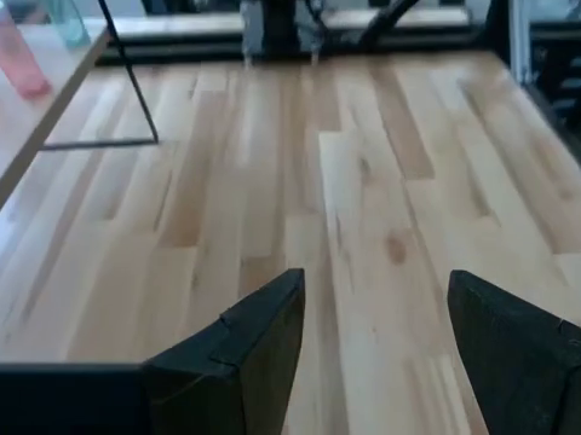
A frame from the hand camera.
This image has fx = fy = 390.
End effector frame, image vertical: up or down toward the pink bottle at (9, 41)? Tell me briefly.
Up from the camera's view.

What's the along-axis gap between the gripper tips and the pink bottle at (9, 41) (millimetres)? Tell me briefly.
Around 211 millimeters forward.

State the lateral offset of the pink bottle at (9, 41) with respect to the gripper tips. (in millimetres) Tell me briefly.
Roughly 257 millimeters to the left.

